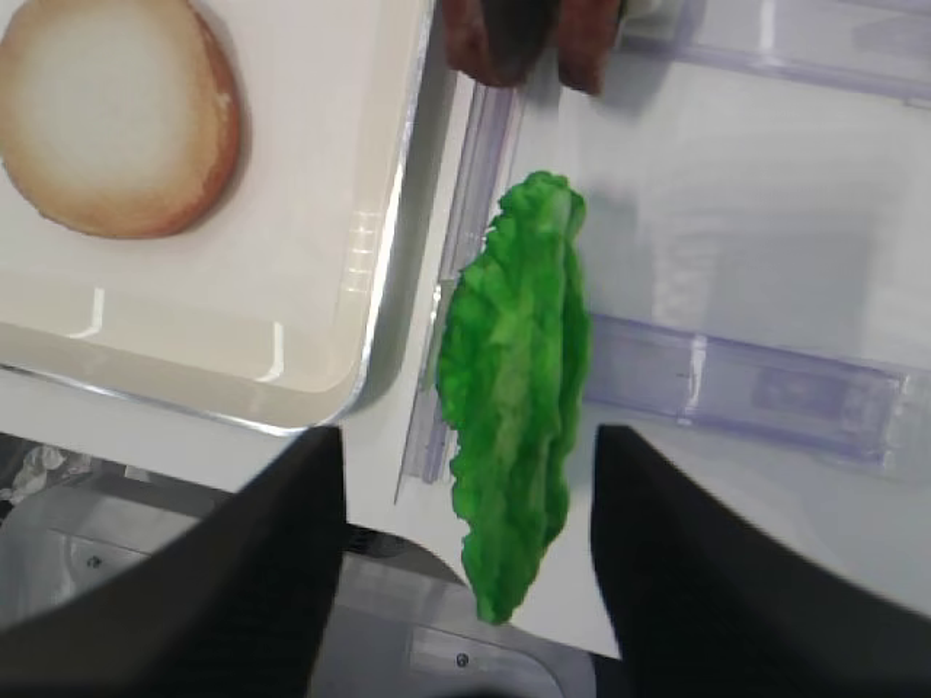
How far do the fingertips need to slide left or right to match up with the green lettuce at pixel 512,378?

Approximately 1.2 cm right.

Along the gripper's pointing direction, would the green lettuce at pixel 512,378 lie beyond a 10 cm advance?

no

